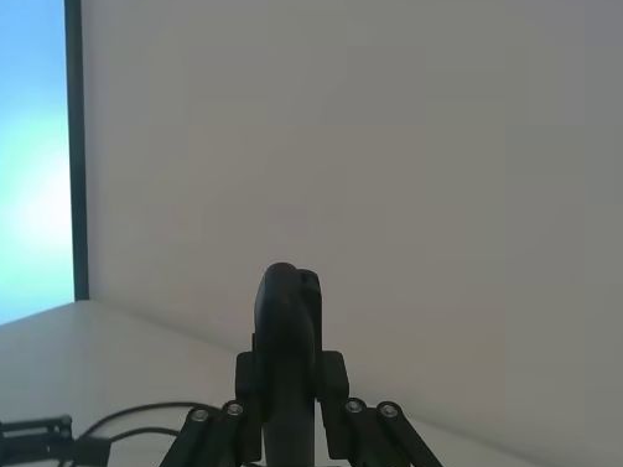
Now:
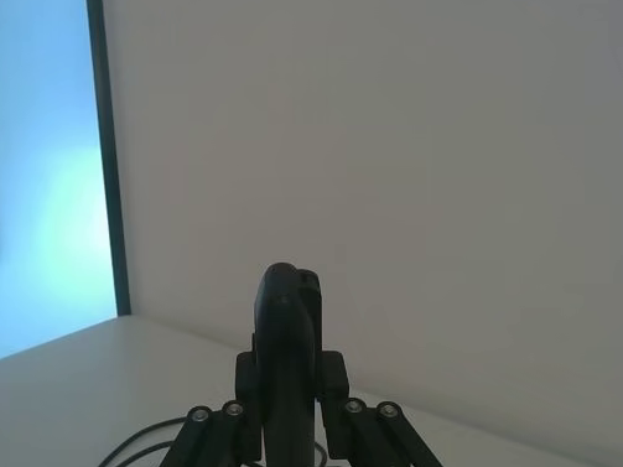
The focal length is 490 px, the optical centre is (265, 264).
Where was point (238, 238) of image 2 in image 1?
[207, 231]
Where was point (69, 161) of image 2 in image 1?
[31, 138]
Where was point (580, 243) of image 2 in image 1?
[529, 261]
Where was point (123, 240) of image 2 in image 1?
[85, 224]
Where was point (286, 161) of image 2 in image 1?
[262, 160]
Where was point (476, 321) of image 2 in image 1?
[431, 326]
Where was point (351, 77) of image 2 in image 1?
[332, 86]
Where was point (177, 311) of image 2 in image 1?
[138, 299]
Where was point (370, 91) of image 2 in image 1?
[350, 101]
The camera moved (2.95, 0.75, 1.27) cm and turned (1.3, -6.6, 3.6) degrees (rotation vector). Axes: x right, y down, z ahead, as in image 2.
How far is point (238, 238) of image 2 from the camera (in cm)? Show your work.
Match in image 1: (207, 231)
Lens distortion: small
Corrected for the turn = (207, 231) rotated by (-1.3, 6.6, -3.6) degrees = (262, 244)
Shift in x = 262 - 238 = 24 px
Pixels from centre = 262 - 265 = -3 px
Depth = (focal length · move right - pixels from centre · move ahead) / shift = (490 · 2.95 - (-3) · 1.27) / 24 = (1445.5 - (-3.81)) / 24 = 1449.31 / 24 = 60.4 cm
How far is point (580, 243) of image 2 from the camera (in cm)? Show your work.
Match in image 1: (529, 261)
Lens distortion: small
Corrected for the turn = (529, 261) rotated by (-1.3, 6.6, -3.6) degrees = (606, 253)
Shift in x = 606 - 580 = 26 px
Pixels from centre = 606 - 265 = 341 px
Depth = (focal length · move right - pixels from centre · move ahead) / shift = (490 · 2.95 - 341 · 1.27) / 26 = (1445.5 - 433.07) / 26 = 1012.43 / 26 = 38.9 cm
